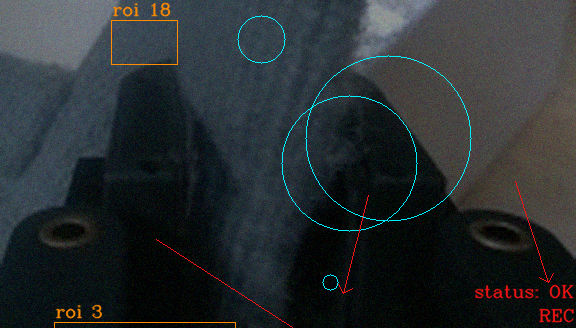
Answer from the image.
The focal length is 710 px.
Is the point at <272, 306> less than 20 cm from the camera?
yes
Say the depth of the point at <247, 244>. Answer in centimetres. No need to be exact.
9 cm
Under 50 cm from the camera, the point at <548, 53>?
yes
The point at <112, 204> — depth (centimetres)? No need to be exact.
8 cm
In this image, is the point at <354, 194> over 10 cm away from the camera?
no
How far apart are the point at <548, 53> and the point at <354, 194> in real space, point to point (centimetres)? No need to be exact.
26 cm
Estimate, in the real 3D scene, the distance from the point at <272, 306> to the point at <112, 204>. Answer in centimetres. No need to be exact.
2 cm
